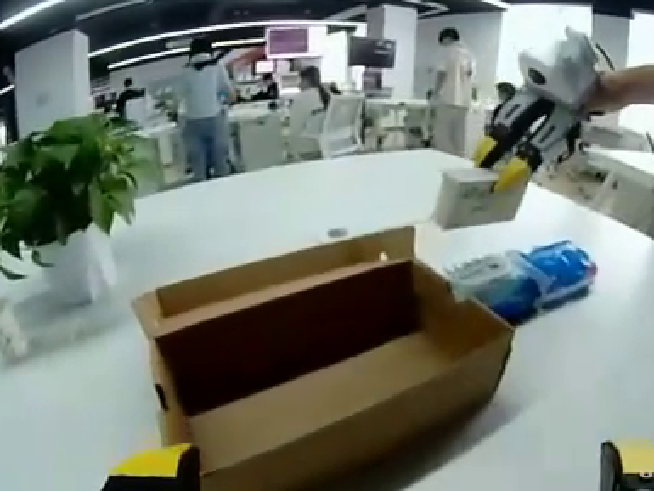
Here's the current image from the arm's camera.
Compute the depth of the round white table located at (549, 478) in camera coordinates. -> 0.216 m
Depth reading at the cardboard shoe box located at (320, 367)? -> 0.371 m
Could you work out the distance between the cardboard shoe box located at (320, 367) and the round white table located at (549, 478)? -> 0.258 m
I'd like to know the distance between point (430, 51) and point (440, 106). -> 3.585 m
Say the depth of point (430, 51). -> 6.118 m
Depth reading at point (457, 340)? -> 0.347 m
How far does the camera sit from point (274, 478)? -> 0.208 m
